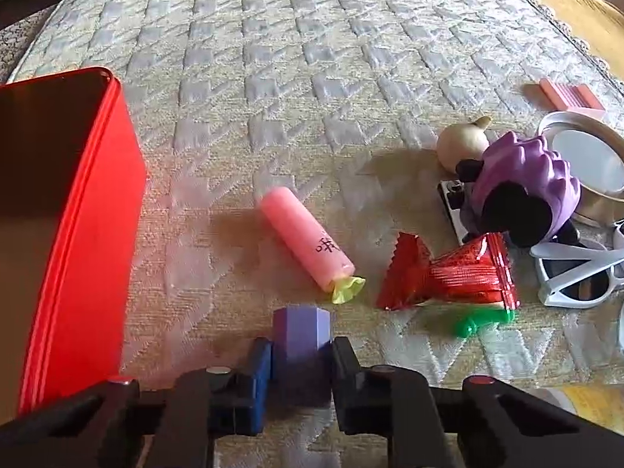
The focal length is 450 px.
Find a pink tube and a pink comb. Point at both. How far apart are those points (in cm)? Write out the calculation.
Pink tube: pixel (304, 244), depth ≈ 18.6 cm
Pink comb: pixel (571, 95), depth ≈ 28.2 cm
Gap across the image ≈ 23.3 cm
Depth gap = 28.2 − 18.6 = 9.6 cm
Straight-line distance = √(gap across the image² + depth gap²) = √(23.3² + 9.6²) = 25.2 cm
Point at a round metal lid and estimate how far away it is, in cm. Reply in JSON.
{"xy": [597, 166], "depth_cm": 21.1}
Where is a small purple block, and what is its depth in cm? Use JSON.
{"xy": [301, 333], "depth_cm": 14.6}
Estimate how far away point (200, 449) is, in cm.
6.9
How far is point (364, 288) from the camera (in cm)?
18.9
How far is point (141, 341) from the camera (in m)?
0.17
